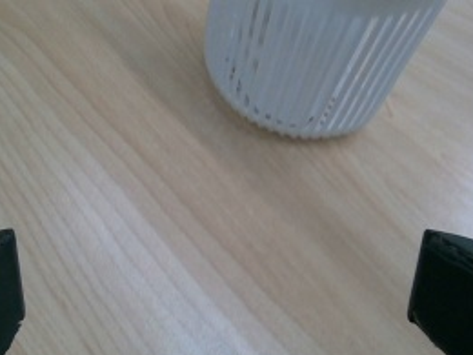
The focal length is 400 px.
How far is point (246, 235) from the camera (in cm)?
19.4
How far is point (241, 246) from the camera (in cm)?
19.0
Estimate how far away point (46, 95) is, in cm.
24.0
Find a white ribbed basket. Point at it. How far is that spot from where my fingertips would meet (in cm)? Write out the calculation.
Where the fingertips would meet: pixel (210, 241), depth ≈ 11.2 cm
White ribbed basket: pixel (321, 70), depth ≈ 18.9 cm
Ahead = object depth - fingertip depth = 18.9 - 11.2 = 7.7 cm
Right of the fingertips ≈ 5.9 cm
Down from the fingertips ≈ -7.7 cm
Straight-line distance = sqrt(ahead^2 + right^2 + down^2) = sqrt(7.7^2 + 5.9^2 + (-7.7)^2) = 12.4 cm
